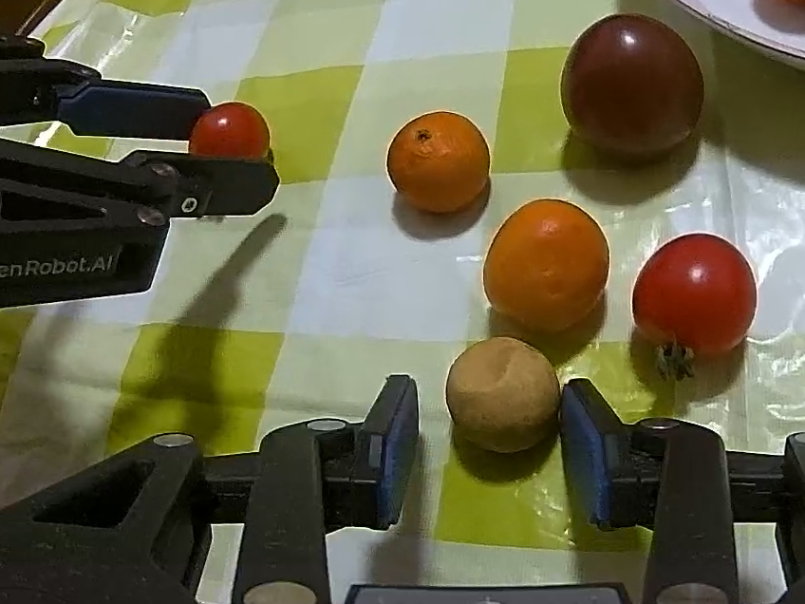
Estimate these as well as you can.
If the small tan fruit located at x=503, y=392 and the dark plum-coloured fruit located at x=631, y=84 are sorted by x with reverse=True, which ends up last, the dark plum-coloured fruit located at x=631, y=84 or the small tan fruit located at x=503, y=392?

the small tan fruit

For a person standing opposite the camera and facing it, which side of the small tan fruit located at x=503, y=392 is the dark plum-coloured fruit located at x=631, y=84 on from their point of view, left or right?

left

